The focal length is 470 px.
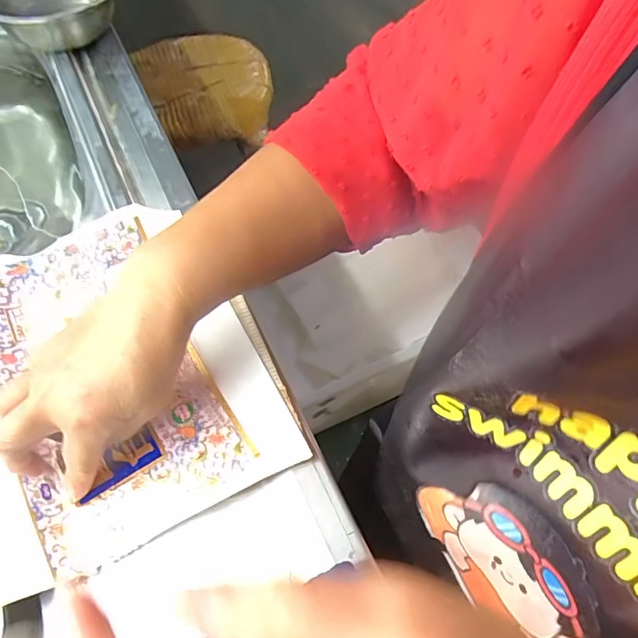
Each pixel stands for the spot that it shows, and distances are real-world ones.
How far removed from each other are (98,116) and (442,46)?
396 millimetres

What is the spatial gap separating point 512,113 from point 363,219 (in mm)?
115

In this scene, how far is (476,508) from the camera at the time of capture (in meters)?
0.233

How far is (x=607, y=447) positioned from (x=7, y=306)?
425 millimetres

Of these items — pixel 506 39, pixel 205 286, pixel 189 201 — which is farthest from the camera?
pixel 189 201

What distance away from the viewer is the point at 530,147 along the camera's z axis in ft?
0.744

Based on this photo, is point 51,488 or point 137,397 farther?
point 51,488

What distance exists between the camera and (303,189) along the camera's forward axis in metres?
0.316

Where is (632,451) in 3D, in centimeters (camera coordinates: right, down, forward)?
(11.4, 4.9, 16.5)

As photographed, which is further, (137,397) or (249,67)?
(249,67)

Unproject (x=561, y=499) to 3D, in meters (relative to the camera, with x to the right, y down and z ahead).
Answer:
(0.102, 0.077, 0.189)

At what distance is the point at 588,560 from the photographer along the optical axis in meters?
0.177

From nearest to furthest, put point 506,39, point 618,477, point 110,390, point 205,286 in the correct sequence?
point 618,477 → point 506,39 → point 110,390 → point 205,286

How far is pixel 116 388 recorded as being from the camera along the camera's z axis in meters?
0.255

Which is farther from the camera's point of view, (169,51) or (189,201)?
(169,51)

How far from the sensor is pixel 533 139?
0.225m

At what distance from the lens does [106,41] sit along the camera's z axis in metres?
0.589

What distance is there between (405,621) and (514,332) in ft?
0.355

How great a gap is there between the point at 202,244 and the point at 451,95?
0.149 m

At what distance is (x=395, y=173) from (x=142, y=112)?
321 mm

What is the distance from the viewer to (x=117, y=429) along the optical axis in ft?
0.875

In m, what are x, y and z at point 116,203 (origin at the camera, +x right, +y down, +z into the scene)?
(-0.185, -0.100, 0.452)

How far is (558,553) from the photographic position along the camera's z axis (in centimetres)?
19.2
